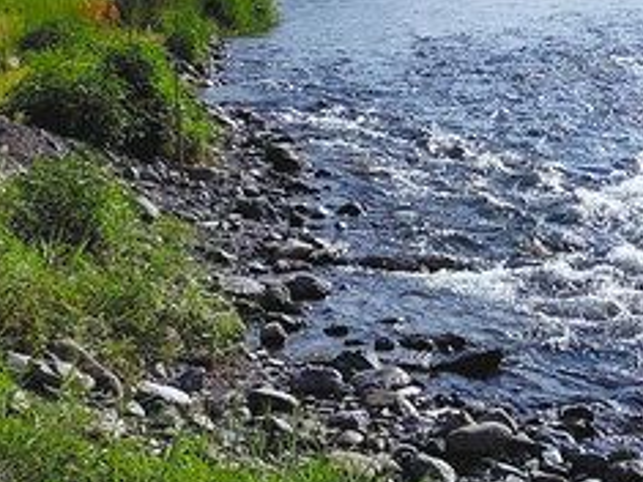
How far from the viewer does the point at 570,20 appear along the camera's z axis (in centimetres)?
4898

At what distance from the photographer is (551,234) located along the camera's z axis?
55.4 ft

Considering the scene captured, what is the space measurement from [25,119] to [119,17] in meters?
16.2

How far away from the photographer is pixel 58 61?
67.5 ft

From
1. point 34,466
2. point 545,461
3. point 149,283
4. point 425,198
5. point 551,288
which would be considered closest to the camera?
point 34,466

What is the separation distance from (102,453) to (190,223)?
341 inches

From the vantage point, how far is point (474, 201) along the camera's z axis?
1899 centimetres

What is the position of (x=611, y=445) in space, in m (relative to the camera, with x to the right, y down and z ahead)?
(2.48, 1.75, 10.23)

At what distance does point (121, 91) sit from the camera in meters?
20.0

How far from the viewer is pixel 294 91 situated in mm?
30349

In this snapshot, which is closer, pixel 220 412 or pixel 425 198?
pixel 220 412

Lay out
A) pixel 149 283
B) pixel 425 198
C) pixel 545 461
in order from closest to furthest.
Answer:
1. pixel 545 461
2. pixel 149 283
3. pixel 425 198

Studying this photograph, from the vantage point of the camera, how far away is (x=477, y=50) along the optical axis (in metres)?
39.1

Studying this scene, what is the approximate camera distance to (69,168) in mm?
14152

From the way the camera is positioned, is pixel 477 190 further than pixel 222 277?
Yes

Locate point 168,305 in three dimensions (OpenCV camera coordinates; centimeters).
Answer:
(-147, 61, 1230)

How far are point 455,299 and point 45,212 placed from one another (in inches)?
187

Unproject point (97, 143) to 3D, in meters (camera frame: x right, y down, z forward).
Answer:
(-3.40, -1.53, 19.14)

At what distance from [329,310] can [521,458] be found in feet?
14.9

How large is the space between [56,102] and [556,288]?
8914mm

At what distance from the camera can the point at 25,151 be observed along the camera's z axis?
1717cm

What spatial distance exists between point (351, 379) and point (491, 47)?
97.5 feet

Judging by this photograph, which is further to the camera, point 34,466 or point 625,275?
point 625,275
